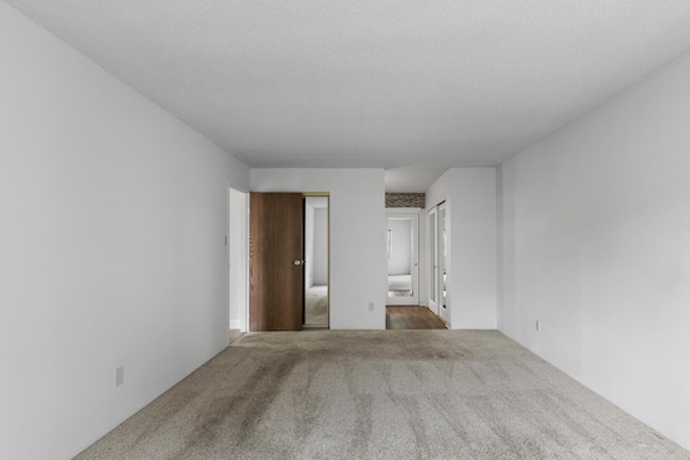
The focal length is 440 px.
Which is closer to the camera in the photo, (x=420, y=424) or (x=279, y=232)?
(x=420, y=424)

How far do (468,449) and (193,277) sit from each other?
3002mm

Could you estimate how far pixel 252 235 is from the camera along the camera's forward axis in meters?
6.48

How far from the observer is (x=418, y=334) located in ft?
20.0

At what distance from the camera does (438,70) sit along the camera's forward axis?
2.89 meters

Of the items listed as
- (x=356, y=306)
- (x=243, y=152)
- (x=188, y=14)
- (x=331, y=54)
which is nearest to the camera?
(x=188, y=14)

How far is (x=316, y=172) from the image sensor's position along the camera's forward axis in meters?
6.55

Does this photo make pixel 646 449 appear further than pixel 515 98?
No

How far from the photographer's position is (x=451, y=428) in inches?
113

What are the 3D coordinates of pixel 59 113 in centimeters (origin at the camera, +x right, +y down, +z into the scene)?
(-158, -65, 254)

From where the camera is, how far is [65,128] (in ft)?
8.47

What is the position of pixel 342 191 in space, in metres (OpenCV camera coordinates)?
(-0.03, -0.57, 6.48)

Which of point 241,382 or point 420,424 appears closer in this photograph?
point 420,424

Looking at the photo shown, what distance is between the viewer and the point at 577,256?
12.8 ft

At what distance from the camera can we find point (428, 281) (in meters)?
8.66

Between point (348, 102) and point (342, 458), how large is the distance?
2.56 m

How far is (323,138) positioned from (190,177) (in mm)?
1398

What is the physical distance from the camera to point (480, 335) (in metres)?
5.89

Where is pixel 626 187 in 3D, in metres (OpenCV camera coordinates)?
(2.08, -0.31, 3.14)

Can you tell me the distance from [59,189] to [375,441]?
92.8 inches

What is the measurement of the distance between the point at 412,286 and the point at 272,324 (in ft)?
12.0

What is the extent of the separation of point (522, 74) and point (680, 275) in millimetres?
1622

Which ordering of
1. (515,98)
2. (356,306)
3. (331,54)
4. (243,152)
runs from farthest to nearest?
(356,306) → (243,152) → (515,98) → (331,54)
